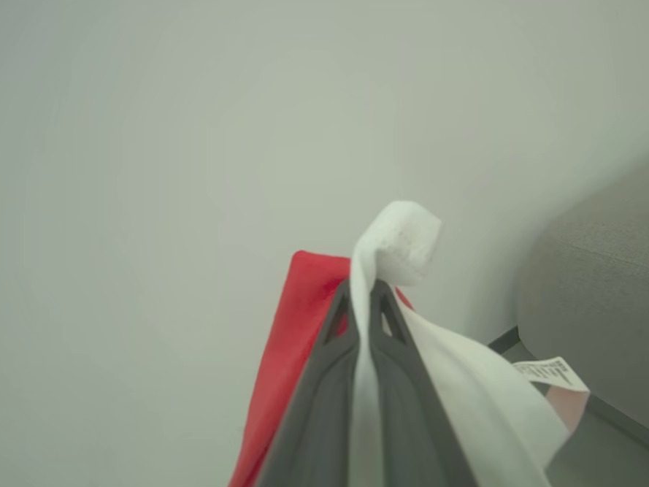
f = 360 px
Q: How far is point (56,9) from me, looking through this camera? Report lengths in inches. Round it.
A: 13 inches
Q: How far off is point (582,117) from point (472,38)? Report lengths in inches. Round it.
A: 13 inches
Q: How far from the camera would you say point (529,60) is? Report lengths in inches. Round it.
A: 22 inches
